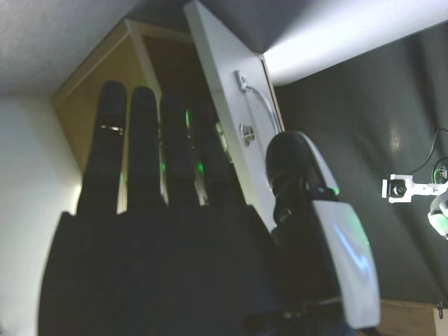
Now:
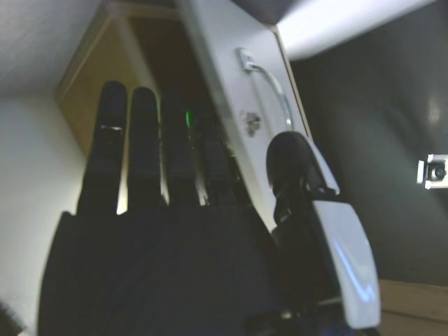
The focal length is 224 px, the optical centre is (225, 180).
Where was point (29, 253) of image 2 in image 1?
[14, 253]
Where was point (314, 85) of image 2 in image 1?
[291, 109]
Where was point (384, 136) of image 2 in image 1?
[353, 159]
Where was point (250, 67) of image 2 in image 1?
[246, 88]
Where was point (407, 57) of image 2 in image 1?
[372, 90]
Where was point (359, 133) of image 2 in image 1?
[330, 155]
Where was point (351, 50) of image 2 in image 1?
[325, 80]
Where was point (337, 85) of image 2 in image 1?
[311, 110]
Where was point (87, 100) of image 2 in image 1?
[89, 105]
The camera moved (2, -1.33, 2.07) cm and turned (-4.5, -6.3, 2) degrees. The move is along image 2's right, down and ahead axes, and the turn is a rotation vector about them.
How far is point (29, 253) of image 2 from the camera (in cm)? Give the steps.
Match in image 1: (14, 253)
Lens distortion: too large to triangulate
Depth by eye ~ 24.3 cm
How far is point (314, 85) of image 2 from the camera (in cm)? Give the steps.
Match in image 1: (291, 109)
Lens distortion: small
With the camera's turn undone = (291, 109) rotated by (4.5, 6.3, -2) degrees = (318, 83)
Parallax in x = 318 - 314 = 4 px, too small to triangulate
Depth by eye ~ 84.8 cm
